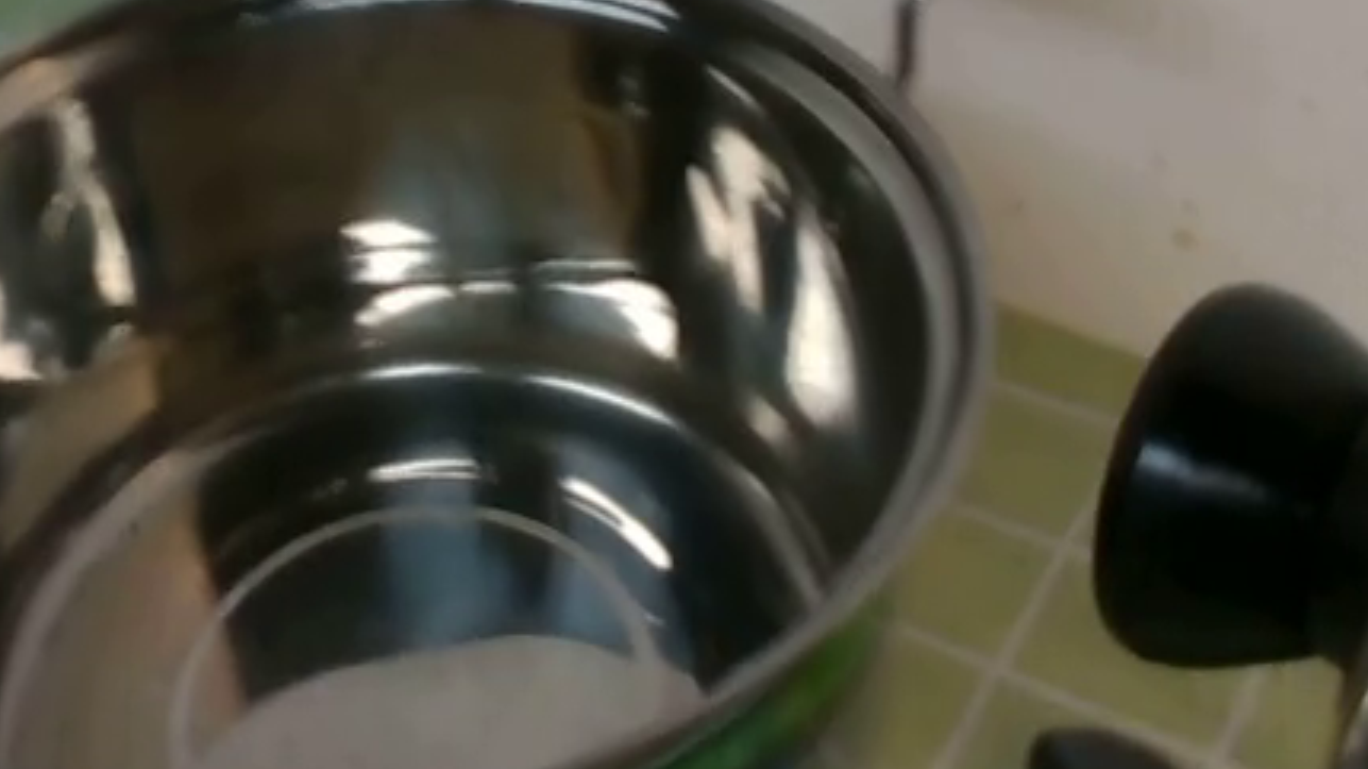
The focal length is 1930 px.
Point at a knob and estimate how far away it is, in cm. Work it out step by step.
Pixel: (1257, 480)
Endpoints: (1192, 669), (1318, 310)
Span in the image = √((1318 - 1192)² + (669 - 310)²) = 380 px
Physical span ≈ 3.6 cm
Depth = focal length · physical span / span in the image = 1930 · 3.6 / 380 = 18.3 cm
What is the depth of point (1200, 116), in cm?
44.8
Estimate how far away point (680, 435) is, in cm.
47.2
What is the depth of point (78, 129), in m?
0.442
